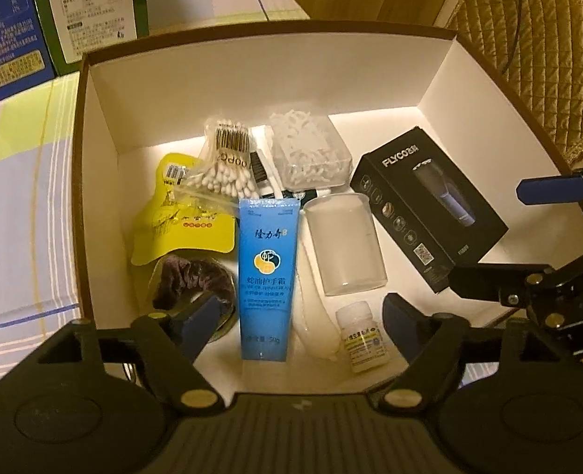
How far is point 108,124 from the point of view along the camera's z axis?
0.811 feet

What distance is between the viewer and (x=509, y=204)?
0.286 metres

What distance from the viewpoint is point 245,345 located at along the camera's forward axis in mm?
226

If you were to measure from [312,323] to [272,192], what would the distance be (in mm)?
106

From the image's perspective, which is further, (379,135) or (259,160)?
(379,135)

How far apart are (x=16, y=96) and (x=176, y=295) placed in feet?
1.107

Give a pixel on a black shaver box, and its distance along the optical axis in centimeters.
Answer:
(431, 206), 25.8 centimeters

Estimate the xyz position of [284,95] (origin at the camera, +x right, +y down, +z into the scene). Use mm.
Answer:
(-7, -126, 294)

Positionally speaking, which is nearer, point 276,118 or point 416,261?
point 416,261

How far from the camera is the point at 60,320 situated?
0.714 feet

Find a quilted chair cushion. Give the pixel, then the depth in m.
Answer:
[552,56], 0.433 m

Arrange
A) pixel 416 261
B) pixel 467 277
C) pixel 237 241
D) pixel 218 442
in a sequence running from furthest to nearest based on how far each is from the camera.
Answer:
pixel 416 261
pixel 237 241
pixel 467 277
pixel 218 442

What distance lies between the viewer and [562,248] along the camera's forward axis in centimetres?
23.2

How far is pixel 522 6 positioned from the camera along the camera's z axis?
44.3 centimetres

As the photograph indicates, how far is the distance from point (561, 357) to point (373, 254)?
203 mm

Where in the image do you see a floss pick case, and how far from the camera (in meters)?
(309, 150), 0.276 meters

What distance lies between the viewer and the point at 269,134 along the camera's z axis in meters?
0.316

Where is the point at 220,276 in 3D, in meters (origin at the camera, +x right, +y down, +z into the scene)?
(-0.046, 0.025, 0.222)

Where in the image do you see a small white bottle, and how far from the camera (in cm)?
(363, 337), 23.0 cm

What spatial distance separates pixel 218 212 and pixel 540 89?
62.1cm

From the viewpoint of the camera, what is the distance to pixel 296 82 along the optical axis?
283 mm

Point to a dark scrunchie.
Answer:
(193,281)

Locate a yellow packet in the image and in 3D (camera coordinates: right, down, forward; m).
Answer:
[183, 215], at (-0.078, -0.015, 0.242)
